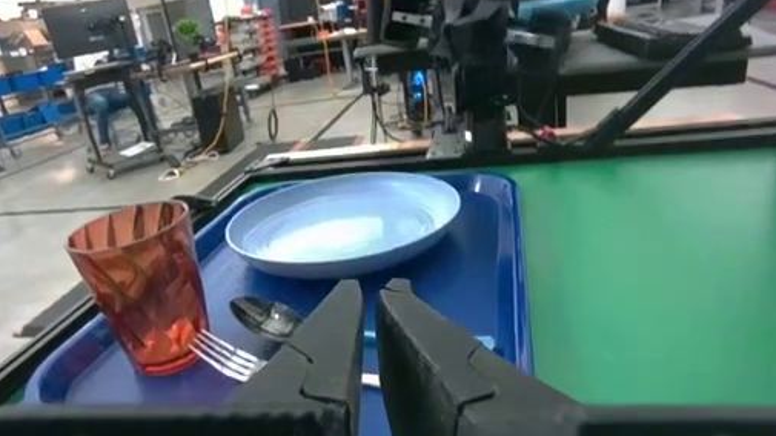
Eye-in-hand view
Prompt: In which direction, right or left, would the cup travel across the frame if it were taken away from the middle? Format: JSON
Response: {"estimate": "left"}

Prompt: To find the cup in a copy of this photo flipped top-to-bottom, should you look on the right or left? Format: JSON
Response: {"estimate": "left"}

